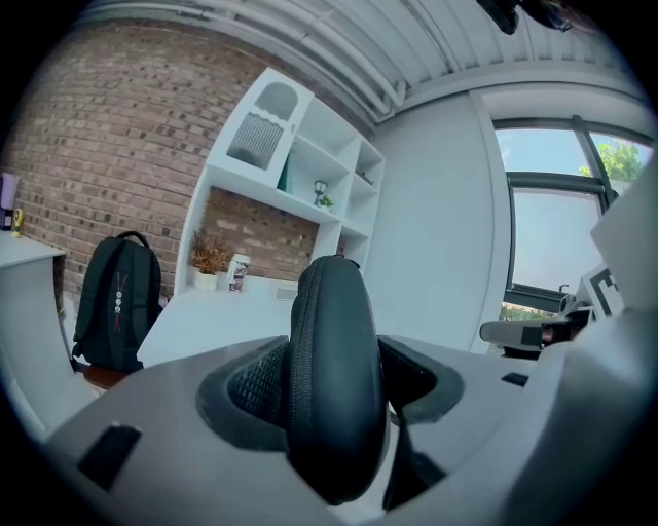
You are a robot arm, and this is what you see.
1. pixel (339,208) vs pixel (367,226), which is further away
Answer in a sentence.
Pixel (367,226) lies farther out.
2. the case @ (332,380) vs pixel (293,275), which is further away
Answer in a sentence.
Pixel (293,275) lies farther out.
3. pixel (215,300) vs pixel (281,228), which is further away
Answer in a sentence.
Pixel (281,228) lies farther out.
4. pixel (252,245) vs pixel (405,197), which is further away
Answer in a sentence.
Pixel (405,197) lies farther out.
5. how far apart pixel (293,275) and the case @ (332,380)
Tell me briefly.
Looks like 1036 mm.
